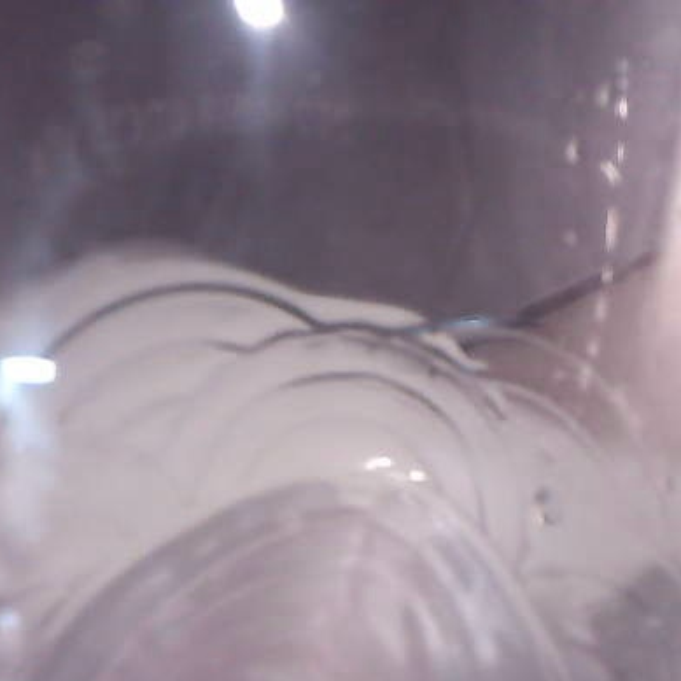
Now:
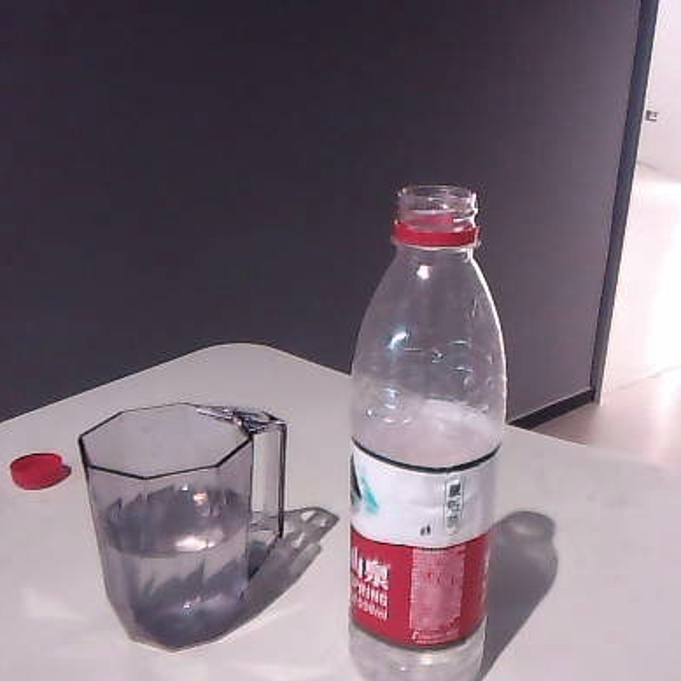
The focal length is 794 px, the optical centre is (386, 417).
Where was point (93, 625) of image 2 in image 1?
out of view
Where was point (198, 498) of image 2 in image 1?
out of view
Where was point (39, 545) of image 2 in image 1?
out of view
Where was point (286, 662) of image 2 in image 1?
out of view
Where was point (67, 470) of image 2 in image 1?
out of view
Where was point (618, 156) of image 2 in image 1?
out of view
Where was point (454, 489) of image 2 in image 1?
out of view
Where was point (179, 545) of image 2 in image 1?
out of view
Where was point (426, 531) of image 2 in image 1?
out of view
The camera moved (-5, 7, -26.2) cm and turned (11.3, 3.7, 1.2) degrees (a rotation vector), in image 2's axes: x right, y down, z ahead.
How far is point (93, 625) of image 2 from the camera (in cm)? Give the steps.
Same point in image 1: out of view, so can't triangulate
Depth ~ 41.3 cm
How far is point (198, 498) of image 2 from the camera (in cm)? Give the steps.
Same point in image 1: out of view, so can't triangulate
Depth ~ 36.2 cm
